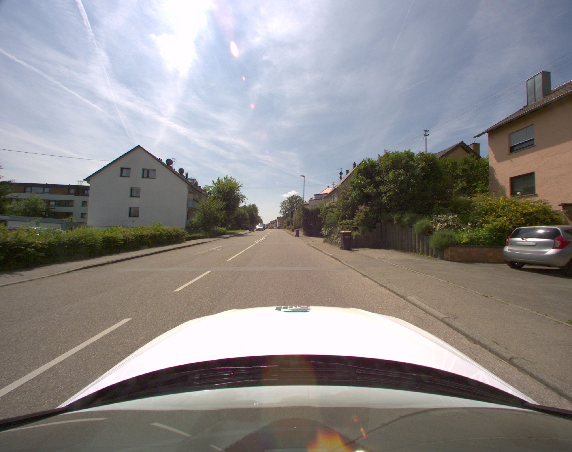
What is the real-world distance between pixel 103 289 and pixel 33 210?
65829 mm

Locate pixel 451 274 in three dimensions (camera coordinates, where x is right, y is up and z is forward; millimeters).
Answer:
(4608, -1386, 6116)

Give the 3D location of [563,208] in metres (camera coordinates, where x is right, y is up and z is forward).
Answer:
(12.31, 0.74, 9.64)

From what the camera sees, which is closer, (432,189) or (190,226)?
(432,189)

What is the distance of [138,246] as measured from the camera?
1267 cm

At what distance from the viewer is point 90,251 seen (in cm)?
950

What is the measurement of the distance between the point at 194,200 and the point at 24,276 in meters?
25.2

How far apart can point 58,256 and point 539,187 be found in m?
23.6

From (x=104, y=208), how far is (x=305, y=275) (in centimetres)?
3307

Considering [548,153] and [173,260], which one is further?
[548,153]

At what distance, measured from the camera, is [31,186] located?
5118cm

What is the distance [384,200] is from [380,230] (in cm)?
207

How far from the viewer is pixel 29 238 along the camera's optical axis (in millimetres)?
7478

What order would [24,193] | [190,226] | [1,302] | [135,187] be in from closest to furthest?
[1,302] < [190,226] < [135,187] < [24,193]

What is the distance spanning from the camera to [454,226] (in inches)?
388

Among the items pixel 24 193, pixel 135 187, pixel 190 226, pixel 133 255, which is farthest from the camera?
pixel 24 193

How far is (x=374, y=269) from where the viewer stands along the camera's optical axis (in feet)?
23.0

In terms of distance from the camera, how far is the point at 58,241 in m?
8.33

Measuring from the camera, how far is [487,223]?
32.9 ft

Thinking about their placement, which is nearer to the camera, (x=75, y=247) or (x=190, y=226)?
(x=75, y=247)

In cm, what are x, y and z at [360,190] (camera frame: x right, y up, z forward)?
(493, 234, 1494)

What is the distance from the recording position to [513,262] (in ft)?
25.2

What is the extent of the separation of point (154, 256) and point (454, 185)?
71.7 ft
